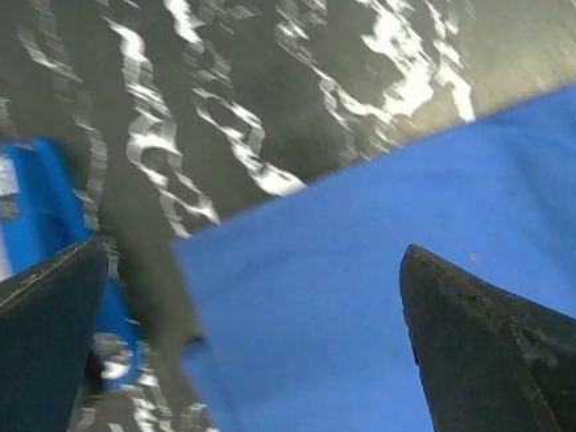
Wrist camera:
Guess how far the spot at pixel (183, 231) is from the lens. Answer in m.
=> approx. 0.291 metres
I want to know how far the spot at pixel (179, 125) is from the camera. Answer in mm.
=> approx. 284 millimetres
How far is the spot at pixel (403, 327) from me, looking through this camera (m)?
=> approx. 0.272 metres
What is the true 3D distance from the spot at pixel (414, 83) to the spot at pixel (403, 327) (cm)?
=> approx. 12.5 centimetres
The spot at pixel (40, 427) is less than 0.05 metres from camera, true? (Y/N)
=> N
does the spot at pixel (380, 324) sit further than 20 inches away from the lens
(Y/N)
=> N
